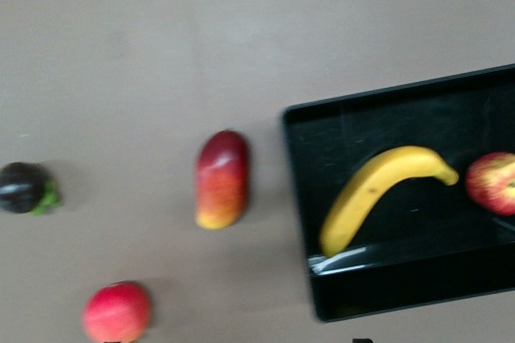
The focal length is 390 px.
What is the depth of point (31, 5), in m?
0.447
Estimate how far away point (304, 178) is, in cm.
49.4
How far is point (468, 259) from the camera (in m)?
0.497
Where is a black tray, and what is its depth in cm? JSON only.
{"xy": [426, 247], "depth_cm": 51.7}
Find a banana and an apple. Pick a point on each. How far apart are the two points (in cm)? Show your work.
Banana: at (399, 164), depth ~ 45.3 cm
Apple: at (504, 182), depth ~ 43.2 cm
Gap across the image ~ 11.4 cm
Depth gap = 45.3 - 43.2 = 2.1 cm
Total distance = sqrt(gap across the image**2 + depth gap**2) = sqrt(11.4**2 + 2.1**2) = 11.6 cm
